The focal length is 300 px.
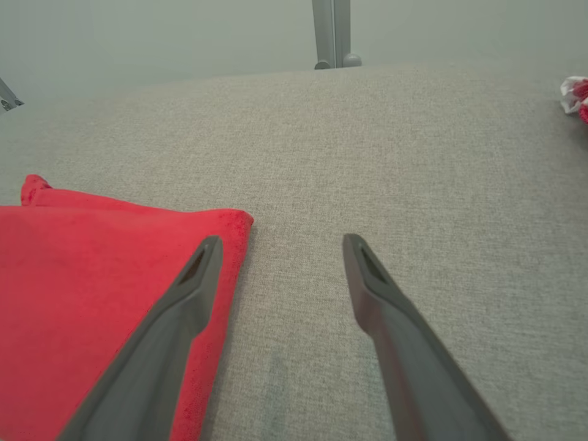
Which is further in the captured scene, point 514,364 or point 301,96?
point 301,96

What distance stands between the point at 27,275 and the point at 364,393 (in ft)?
0.740

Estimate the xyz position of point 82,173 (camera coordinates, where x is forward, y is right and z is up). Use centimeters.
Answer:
(28.5, -21.3, 4.8)

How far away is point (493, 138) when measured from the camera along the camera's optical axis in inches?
9.41

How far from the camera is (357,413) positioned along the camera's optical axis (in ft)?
0.482

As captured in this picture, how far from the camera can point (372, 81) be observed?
31.8 cm

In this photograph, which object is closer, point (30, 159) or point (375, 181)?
point (375, 181)

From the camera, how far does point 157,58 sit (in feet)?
2.249

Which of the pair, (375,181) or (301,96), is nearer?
(375,181)

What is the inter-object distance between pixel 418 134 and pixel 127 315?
24.9 centimetres

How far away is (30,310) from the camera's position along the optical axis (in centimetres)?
17.4

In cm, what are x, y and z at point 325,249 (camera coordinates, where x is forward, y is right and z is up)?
(19.6, 2.0, -1.9)

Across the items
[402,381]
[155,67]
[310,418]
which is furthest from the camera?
[155,67]

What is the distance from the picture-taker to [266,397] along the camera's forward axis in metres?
0.154

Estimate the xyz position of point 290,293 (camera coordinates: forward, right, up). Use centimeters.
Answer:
(18.2, -0.2, -4.4)

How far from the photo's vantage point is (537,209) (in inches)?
7.70

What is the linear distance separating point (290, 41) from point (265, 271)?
0.592m

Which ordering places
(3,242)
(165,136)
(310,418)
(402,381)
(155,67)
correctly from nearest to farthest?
1. (402,381)
2. (310,418)
3. (3,242)
4. (165,136)
5. (155,67)

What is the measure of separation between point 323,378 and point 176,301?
0.361 ft

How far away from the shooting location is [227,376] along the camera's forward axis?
161 millimetres

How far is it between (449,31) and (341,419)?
2.126 feet

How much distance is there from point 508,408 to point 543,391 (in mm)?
19

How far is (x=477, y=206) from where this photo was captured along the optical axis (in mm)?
201
